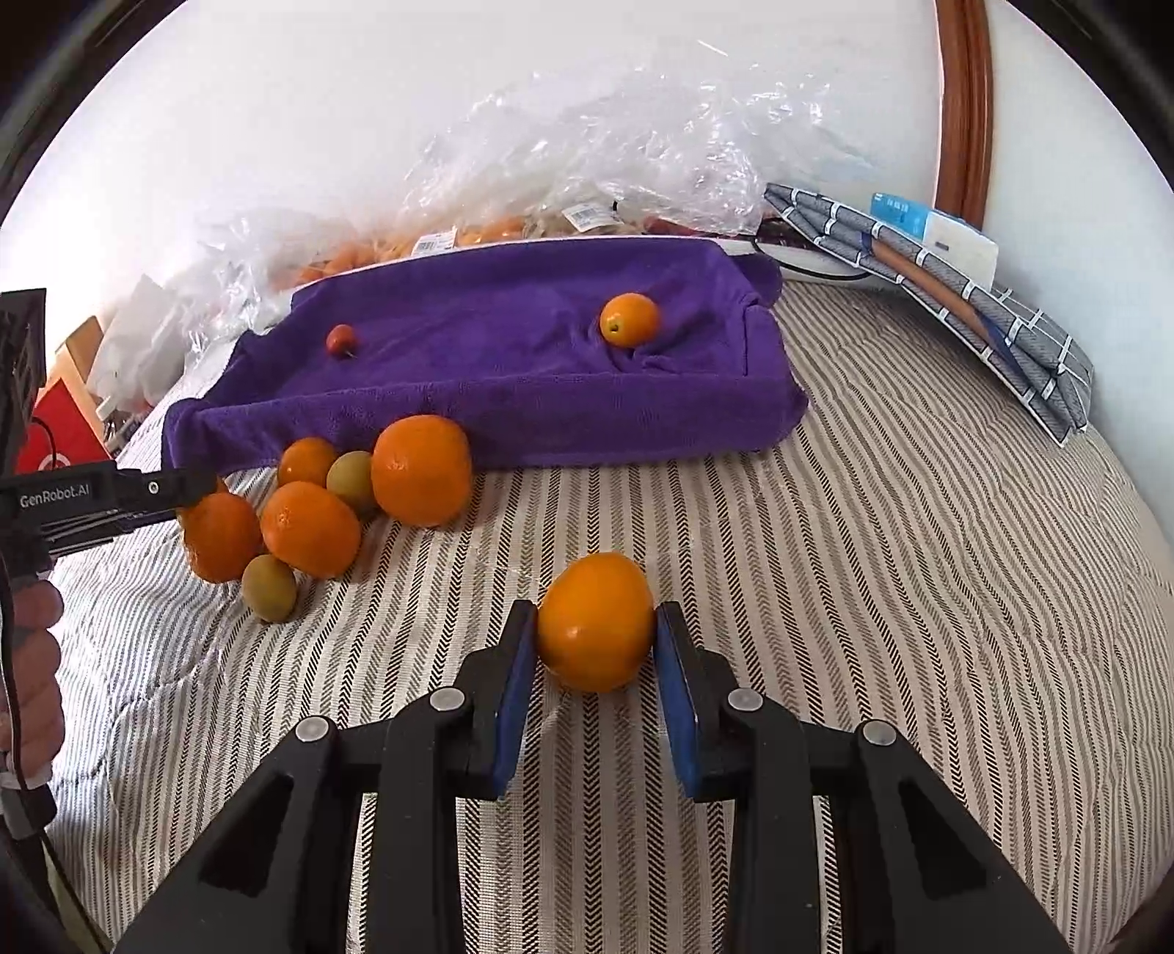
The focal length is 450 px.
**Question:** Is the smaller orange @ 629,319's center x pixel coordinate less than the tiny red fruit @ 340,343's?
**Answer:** No

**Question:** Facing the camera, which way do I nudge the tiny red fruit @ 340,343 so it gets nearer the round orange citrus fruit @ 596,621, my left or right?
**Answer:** Left

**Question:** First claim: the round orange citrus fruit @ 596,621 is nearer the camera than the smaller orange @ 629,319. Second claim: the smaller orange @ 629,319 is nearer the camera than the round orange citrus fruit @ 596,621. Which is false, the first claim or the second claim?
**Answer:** The second claim

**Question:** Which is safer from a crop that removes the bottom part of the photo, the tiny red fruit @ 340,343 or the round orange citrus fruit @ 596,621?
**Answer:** The tiny red fruit

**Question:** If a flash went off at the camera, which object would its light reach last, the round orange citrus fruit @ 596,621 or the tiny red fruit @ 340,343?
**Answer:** The tiny red fruit

